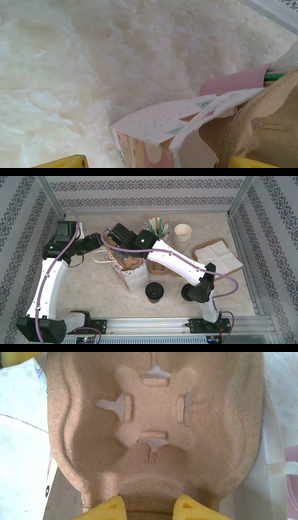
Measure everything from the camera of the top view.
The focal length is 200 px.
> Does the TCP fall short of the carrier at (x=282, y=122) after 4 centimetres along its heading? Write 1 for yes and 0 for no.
1
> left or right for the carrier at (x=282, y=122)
right
